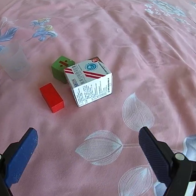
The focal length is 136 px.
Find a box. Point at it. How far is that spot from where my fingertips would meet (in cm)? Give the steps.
Where the fingertips would meet: at (88, 130), depth ~ 12.9 cm
Box: at (91, 85), depth ~ 17.3 cm
Ahead = object depth - fingertip depth = 17.3 - 12.9 = 4.4 cm
Right of the fingertips ~ 0.4 cm
Down from the fingertips ~ -4.6 cm
Straight-line distance = sqrt(ahead**2 + right**2 + down**2) = sqrt(4.4**2 + 0.4**2 + (-4.6)**2) = 6.4 cm
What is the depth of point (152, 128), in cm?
16.9
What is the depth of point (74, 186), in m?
0.13
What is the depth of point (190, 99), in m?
0.19
